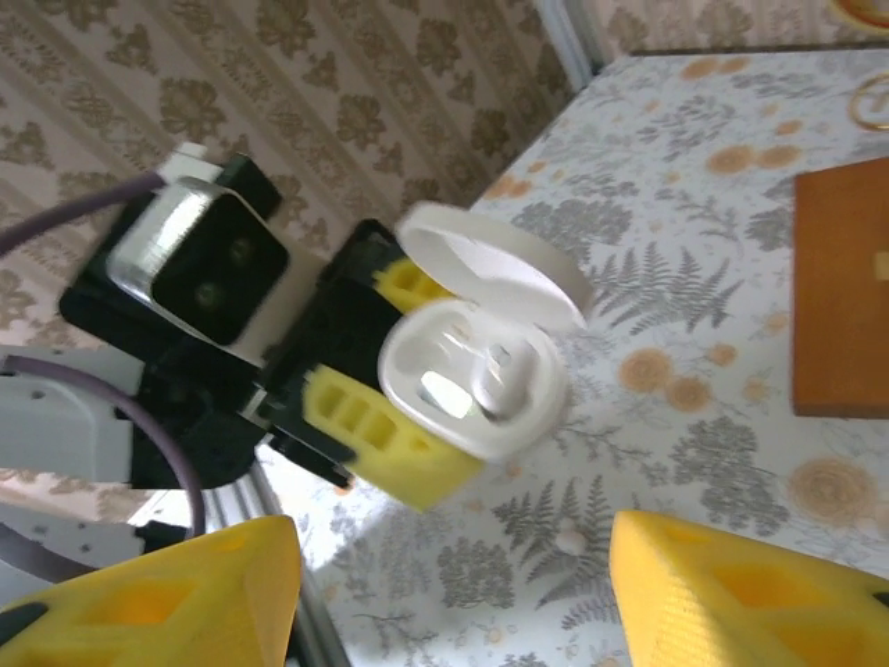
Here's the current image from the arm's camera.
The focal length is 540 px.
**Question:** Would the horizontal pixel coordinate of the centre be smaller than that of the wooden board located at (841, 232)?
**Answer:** yes

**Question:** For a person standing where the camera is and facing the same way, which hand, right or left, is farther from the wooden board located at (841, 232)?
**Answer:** left

